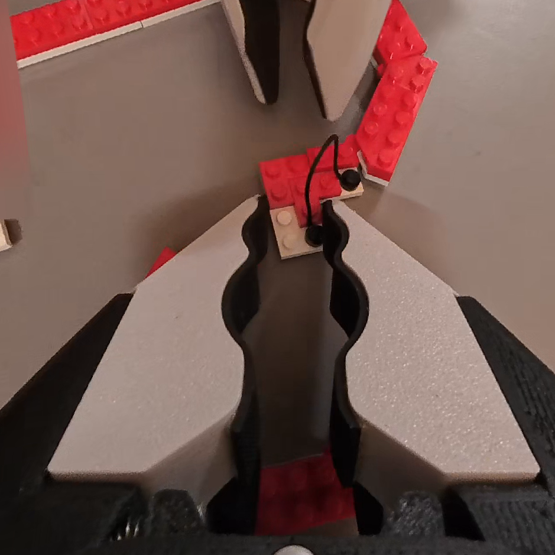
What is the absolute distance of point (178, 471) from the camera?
6.8 cm

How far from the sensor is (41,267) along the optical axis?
0.506 ft

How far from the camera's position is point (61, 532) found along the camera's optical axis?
0.061 meters

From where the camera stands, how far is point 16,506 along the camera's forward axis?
6.4 centimetres

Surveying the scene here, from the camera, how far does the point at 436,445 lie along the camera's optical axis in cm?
6.8

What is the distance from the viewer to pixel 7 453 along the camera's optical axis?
70mm

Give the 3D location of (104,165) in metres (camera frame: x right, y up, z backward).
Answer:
(-0.058, 0.039, -0.161)

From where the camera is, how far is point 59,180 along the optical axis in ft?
0.525

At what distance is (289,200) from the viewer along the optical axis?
0.495ft

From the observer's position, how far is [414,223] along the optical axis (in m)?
0.158
